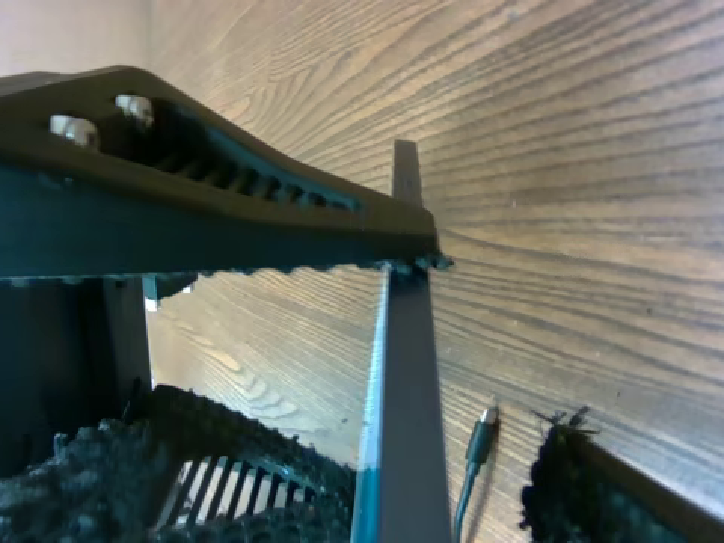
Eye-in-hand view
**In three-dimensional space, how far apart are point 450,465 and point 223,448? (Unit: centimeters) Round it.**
My estimate is 17 centimetres.

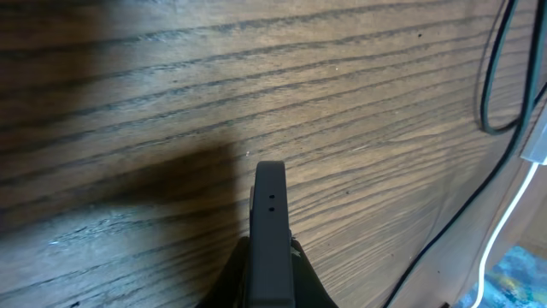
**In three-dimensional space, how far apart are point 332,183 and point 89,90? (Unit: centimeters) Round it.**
My estimate is 11 centimetres.

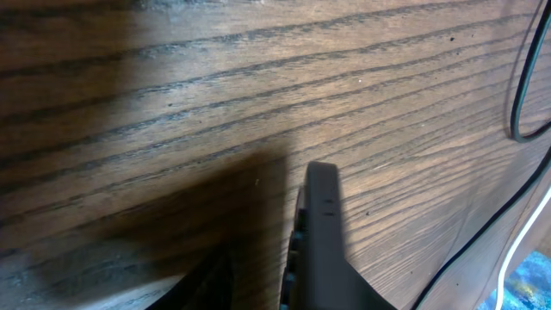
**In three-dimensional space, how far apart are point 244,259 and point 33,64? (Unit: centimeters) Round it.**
My estimate is 8 centimetres.

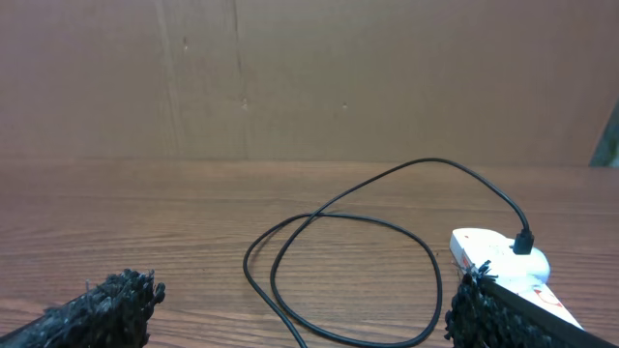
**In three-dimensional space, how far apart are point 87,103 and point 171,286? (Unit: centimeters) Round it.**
My estimate is 49 centimetres.

